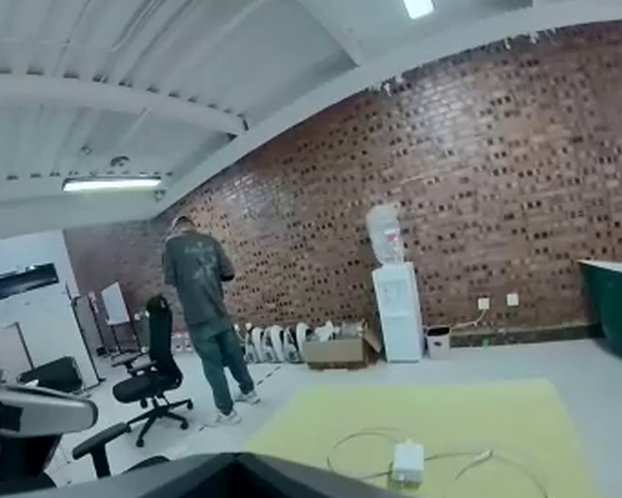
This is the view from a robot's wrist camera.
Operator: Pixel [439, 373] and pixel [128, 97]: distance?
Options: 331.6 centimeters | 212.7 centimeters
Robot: 331.6 centimeters
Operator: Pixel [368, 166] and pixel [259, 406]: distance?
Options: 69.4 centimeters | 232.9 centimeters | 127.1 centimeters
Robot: 232.9 centimeters
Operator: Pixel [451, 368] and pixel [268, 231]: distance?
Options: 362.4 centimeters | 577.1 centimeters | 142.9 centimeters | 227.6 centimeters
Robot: 227.6 centimeters
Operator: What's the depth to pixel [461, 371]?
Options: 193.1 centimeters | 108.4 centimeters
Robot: 193.1 centimeters
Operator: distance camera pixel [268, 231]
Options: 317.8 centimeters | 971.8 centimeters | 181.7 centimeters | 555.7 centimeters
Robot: 317.8 centimeters
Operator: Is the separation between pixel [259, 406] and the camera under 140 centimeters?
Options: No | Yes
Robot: No
